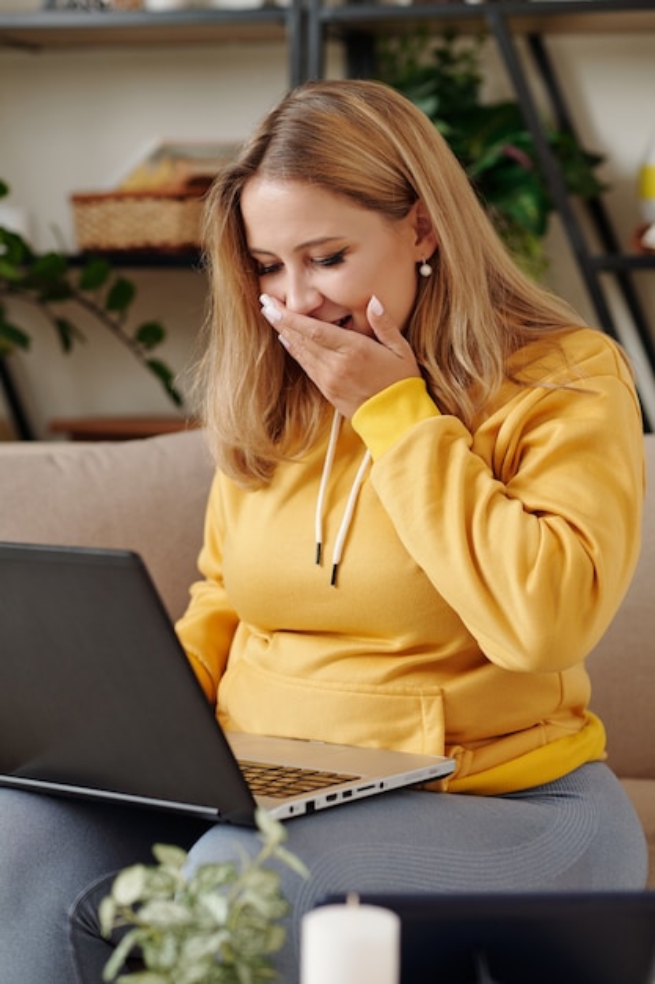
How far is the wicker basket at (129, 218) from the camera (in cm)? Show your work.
Opposite edges: (73, 220), (202, 220)
Physical size ≈ 25.7 cm
Size in the image = 202 - 73 = 129 px
Focal length ≈ 1480 px
Distance from the camera = focal length * physical size / size in the image = 1480 * 25.7 / 129 = 294.9 cm
